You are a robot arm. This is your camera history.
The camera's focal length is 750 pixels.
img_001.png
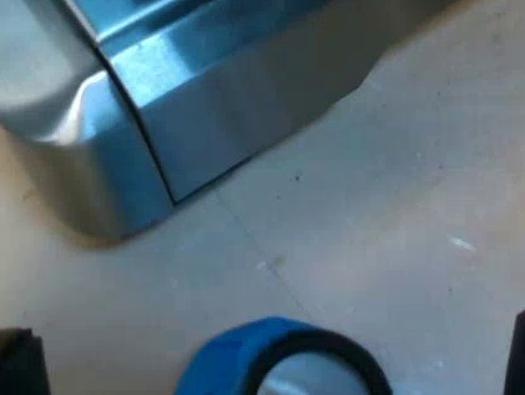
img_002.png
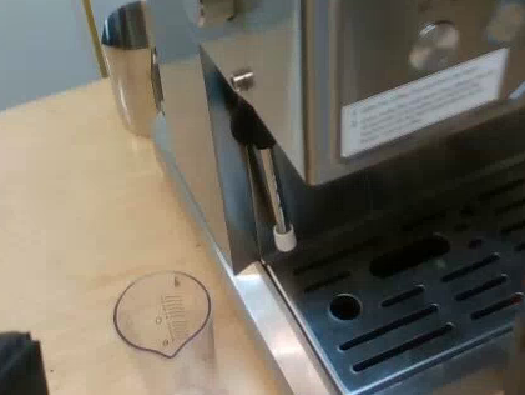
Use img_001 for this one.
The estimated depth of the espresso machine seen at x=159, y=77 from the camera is 14.9 centimeters.
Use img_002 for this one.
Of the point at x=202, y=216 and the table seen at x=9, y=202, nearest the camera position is the point at x=202, y=216.
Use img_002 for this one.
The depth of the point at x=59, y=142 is 67.2 centimeters.
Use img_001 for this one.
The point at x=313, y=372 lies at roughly 11.5 centimeters from the camera.
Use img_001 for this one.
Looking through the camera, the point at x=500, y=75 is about 21.7 centimeters away.
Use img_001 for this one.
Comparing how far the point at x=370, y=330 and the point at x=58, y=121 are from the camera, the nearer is the point at x=58, y=121.
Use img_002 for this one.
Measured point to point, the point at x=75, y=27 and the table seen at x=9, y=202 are 52.8 centimeters apart.
